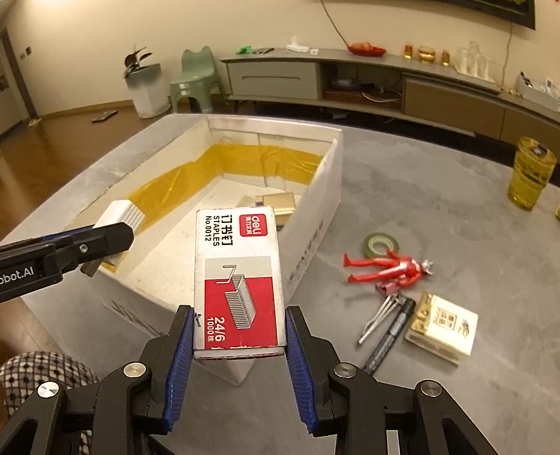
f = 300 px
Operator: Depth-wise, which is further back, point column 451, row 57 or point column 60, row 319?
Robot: point column 451, row 57
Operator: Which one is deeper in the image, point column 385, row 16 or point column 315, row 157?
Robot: point column 385, row 16
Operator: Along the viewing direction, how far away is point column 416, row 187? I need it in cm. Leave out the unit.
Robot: 47.3
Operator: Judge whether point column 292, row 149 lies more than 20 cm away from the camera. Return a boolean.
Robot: True
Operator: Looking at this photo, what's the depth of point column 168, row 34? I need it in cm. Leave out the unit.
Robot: 199.4
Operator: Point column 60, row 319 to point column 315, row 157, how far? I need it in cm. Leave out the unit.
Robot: 43.4
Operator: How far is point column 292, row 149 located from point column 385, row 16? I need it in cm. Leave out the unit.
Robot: 163.9
